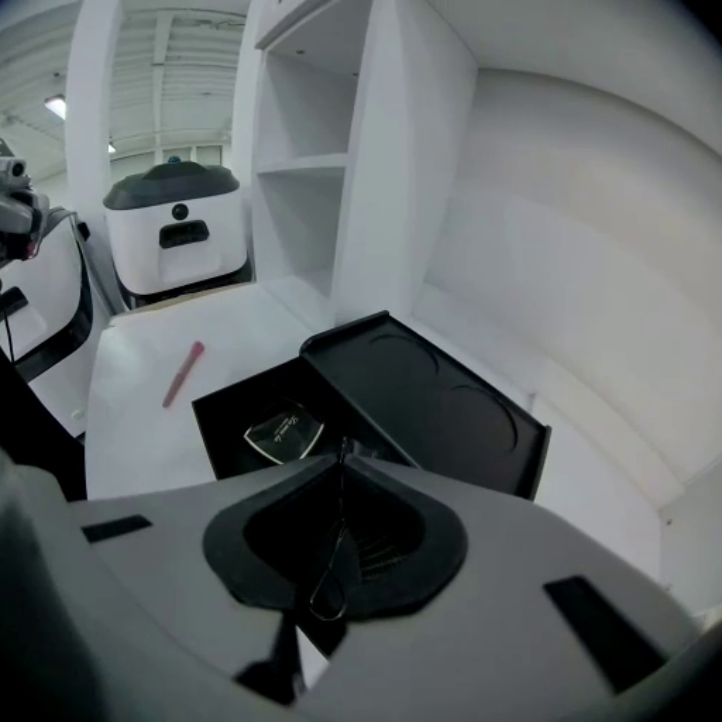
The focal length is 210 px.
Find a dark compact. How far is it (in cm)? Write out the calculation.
Location: (282, 433)
Edges: (264, 456), (305, 409)
Size in the image = √((305 − 264)² + (456 − 409)²) = 62 px
Actual size ≈ 6.1 cm
Depth = focal length × actual size ÷ size in the image = 210 × 6.1 ÷ 62 = 20.7 cm
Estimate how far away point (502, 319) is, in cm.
31.2
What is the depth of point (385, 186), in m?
0.21
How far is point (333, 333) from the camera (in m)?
0.23
